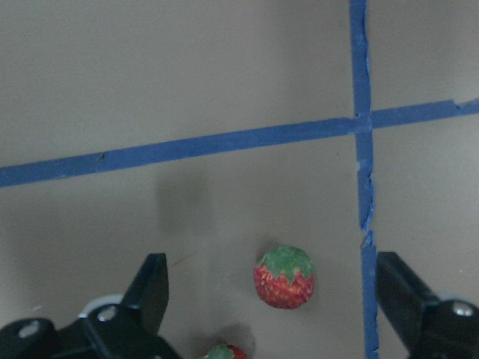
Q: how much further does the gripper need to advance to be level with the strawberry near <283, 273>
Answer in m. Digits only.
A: 0.014
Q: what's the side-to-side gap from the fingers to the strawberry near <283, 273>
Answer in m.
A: right: 0.007
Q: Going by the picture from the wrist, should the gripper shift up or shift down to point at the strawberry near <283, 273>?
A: down
